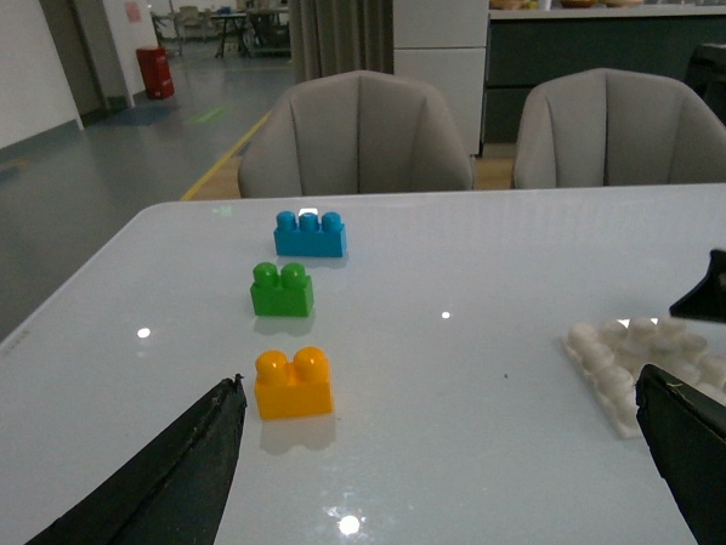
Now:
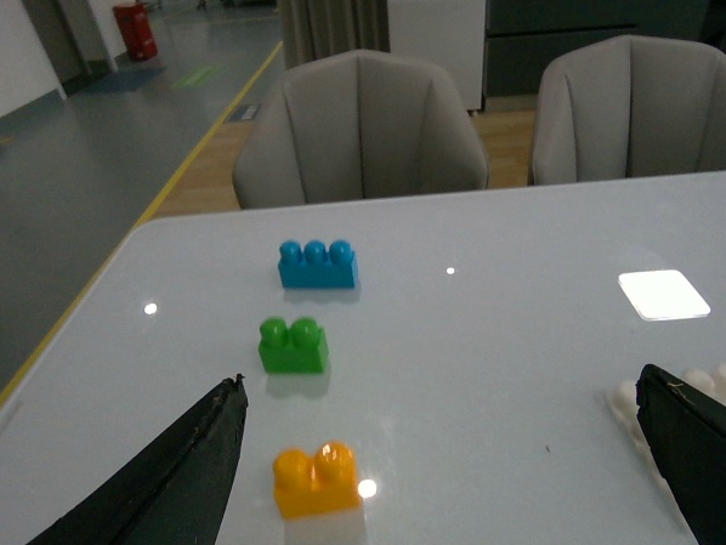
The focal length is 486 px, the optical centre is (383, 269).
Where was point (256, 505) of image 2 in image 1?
hidden
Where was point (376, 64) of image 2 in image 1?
[376, 83]
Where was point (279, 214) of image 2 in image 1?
[278, 203]
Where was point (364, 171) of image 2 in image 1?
[360, 177]
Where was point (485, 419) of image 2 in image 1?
[452, 354]
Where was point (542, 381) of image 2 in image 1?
[506, 328]
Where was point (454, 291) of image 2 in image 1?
[433, 262]
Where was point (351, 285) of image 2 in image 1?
[339, 255]
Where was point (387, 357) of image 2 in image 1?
[367, 308]
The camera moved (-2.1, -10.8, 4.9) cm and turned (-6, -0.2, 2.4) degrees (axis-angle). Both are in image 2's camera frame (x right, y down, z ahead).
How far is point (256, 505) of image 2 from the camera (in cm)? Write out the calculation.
Match in image 1: hidden, so can't triangulate
Estimated depth ≈ 38.9 cm
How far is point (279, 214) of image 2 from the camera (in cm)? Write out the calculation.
Match in image 1: (278, 203)
Lens distortion: small
Without the rotation = (278, 203) rotated by (6, 0.2, -2.4) degrees = (274, 155)
Shift in y = 155 − 214 = -59 px
Pixels from centre = 155 − 269 = -114 px
Depth = (focal length × move down − pixels from centre × move ahead) / shift = (486 × (-10.8) − (-114) × 4.9) / (-59) = (-5248.8 − (-558.6)) / (-59) = -4690.2 / (-59) = 79.5 cm
